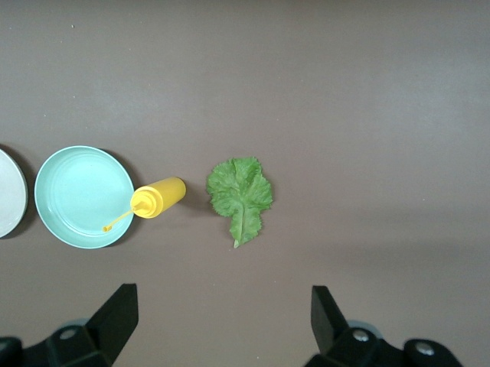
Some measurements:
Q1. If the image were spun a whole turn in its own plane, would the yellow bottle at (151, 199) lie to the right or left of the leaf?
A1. left

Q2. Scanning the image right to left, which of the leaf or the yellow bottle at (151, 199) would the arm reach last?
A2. the yellow bottle

